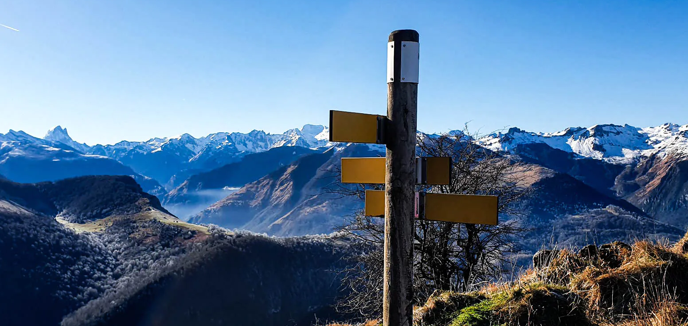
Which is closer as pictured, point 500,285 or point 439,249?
point 500,285

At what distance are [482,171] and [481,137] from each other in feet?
8.04

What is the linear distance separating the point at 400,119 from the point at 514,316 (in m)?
2.93

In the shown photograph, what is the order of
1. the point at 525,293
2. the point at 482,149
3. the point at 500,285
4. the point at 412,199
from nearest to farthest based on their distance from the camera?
the point at 412,199 → the point at 525,293 → the point at 500,285 → the point at 482,149

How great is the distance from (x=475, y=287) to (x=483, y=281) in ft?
8.56

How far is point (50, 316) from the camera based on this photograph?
79.1m

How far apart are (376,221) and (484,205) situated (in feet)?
56.5

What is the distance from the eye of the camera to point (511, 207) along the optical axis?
1903 centimetres

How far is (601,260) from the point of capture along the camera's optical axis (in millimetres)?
6666

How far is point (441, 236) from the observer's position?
13.3 metres

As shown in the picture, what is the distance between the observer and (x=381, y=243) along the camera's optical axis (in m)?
15.5

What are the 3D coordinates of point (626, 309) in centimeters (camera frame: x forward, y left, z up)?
(538, -348, -180)

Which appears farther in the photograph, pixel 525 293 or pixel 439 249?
pixel 439 249

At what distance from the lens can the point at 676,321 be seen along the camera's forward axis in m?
4.75

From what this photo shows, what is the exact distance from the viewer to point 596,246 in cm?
697

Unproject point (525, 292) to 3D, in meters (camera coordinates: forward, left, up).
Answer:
(5.14, -2.13, -1.51)

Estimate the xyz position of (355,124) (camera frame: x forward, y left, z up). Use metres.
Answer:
(3.38, -0.09, 0.29)

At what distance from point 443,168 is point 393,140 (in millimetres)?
455

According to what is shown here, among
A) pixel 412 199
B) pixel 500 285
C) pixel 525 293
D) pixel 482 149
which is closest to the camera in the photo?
pixel 412 199

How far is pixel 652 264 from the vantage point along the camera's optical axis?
5.86 m

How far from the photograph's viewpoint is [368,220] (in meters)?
15.0

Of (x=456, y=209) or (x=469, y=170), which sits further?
(x=469, y=170)

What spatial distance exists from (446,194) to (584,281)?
3.59 metres
